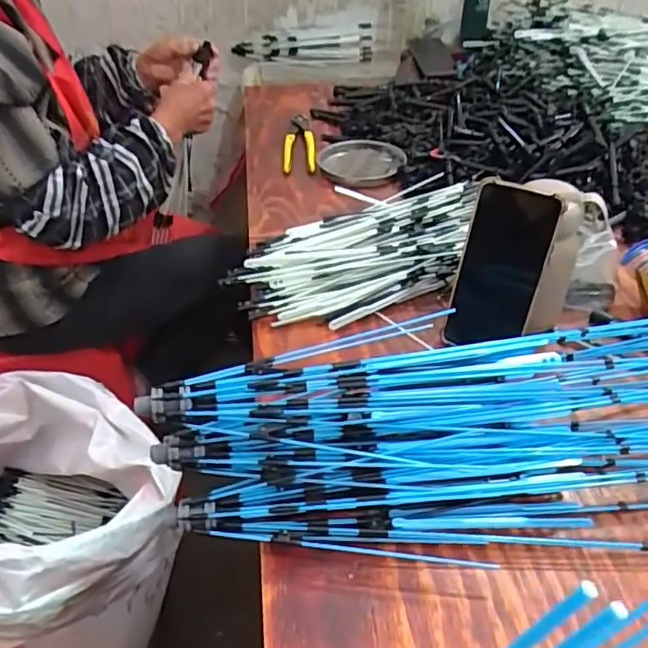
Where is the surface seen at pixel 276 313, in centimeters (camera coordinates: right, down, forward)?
(-4.8, -1.1, 59.6)

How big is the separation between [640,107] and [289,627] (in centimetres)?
102.8

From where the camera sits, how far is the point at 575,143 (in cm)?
79.6

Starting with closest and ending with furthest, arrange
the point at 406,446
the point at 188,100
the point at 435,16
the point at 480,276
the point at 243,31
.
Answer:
the point at 406,446
the point at 480,276
the point at 188,100
the point at 243,31
the point at 435,16

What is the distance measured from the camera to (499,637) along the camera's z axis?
14.75 inches

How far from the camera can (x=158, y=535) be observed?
2.598ft

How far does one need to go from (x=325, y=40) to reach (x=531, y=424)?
1149 millimetres

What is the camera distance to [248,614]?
1079 millimetres

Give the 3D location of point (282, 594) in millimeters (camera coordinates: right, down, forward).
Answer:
(-28, 184, 392)

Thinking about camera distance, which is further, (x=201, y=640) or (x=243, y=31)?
(x=243, y=31)

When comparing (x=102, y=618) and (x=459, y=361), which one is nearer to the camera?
(x=459, y=361)

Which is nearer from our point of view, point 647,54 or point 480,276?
point 480,276

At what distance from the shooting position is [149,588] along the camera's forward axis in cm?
87.2

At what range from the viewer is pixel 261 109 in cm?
101.2

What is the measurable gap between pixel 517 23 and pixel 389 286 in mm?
999

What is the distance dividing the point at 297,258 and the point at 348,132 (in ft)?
1.387

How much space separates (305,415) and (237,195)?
1.189m

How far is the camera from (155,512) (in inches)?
29.21

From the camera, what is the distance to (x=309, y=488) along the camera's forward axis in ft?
1.362

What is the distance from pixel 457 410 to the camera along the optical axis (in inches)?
16.46

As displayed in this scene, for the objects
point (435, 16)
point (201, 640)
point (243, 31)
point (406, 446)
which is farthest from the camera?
point (435, 16)

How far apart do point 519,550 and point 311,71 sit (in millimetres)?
1124

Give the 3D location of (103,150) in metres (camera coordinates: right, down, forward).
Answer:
(-0.295, -0.232, 0.784)
